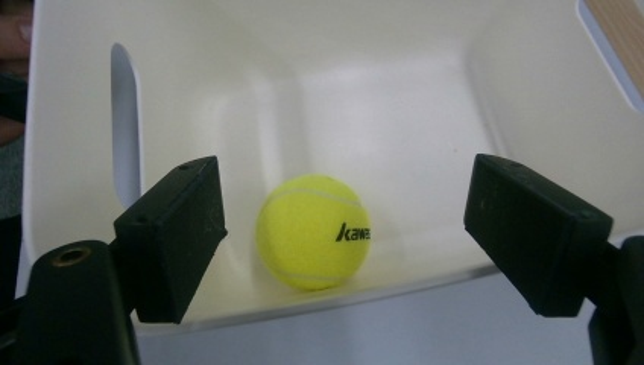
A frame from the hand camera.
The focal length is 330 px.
i need the depth for pixel (555, 350)
A. 21.4 cm B. 12.7 cm
A

What's the distance from my viewpoint to pixel (224, 70)?
A. 34.4 cm B. 69.9 cm C. 24.1 cm D. 49.0 cm
C

Tell me the depth offset from pixel (214, 230) to pixel (292, 152).
A. 16.4 cm B. 11.4 cm
A

what is distance of pixel (327, 49) to the camera
A. 25.7 cm B. 39.4 cm
A

